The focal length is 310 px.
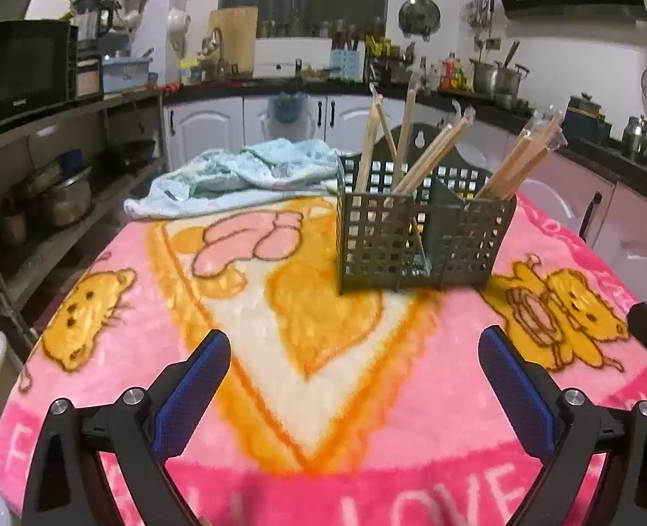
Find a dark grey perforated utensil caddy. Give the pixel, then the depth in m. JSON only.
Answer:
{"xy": [420, 243], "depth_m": 0.298}

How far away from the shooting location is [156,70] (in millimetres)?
1312

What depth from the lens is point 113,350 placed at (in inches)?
8.82

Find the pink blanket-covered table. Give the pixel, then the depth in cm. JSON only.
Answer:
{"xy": [251, 410], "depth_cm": 19.5}

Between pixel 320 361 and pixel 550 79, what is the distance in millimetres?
1543

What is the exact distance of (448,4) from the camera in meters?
1.40

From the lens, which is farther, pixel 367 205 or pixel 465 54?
pixel 465 54

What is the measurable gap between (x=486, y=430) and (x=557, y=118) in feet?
0.86

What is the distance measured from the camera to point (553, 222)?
45.2cm

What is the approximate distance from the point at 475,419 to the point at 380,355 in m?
0.10

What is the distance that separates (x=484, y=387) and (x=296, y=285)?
8.05 inches

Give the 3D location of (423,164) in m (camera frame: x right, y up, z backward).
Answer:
(0.084, 0.084, -0.240)

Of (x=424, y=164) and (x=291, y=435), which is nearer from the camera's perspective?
(x=291, y=435)

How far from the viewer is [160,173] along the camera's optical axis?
1.36 metres

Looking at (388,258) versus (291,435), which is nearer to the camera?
(291,435)

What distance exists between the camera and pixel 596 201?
422mm

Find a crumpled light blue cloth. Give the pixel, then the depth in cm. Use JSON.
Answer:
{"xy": [247, 173], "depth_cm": 51.4}

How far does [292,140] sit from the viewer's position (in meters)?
1.43

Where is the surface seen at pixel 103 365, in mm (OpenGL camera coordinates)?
(-198, -92, -208)

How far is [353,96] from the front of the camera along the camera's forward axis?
1.33 meters
